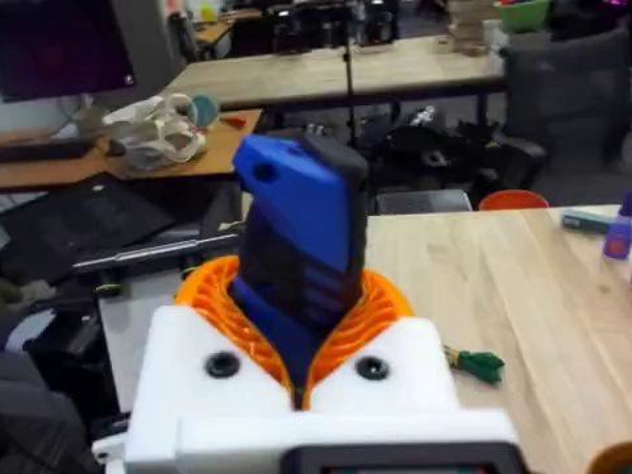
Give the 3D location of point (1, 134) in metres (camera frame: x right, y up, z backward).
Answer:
(-1.327, 0.432, -1.949)

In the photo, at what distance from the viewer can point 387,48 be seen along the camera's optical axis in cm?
263.3

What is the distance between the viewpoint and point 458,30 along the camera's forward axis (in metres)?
2.404

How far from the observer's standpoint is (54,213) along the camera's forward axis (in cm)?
103.8

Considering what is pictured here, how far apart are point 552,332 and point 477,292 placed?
0.378 feet

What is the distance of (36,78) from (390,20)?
1881mm

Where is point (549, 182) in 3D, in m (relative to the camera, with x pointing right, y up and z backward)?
(0.821, 0.194, -1.749)

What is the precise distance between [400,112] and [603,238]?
9.033ft

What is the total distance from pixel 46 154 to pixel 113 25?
508mm

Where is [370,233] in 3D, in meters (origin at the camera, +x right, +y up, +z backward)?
(0.101, 0.006, -0.908)

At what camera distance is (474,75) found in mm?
2061

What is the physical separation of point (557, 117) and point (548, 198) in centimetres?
30.3

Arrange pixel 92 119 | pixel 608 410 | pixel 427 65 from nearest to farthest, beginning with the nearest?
1. pixel 608 410
2. pixel 92 119
3. pixel 427 65

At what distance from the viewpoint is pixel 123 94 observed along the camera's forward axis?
2.607m

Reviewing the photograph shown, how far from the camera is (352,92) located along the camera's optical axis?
81.20 inches

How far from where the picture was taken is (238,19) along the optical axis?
4.113 meters

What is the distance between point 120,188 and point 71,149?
0.680 metres

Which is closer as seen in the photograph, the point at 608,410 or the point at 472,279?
the point at 608,410

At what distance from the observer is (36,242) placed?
94.9cm

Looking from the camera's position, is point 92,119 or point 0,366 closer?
point 0,366

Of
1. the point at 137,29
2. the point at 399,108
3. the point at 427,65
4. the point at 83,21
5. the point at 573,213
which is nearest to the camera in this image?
the point at 573,213

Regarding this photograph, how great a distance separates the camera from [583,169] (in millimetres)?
1810
